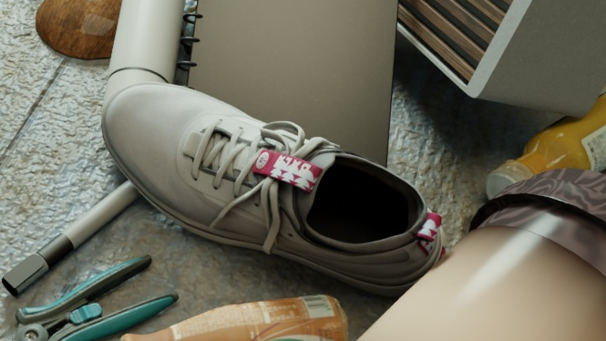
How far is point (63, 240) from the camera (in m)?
0.588
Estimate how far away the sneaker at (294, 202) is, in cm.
56.0
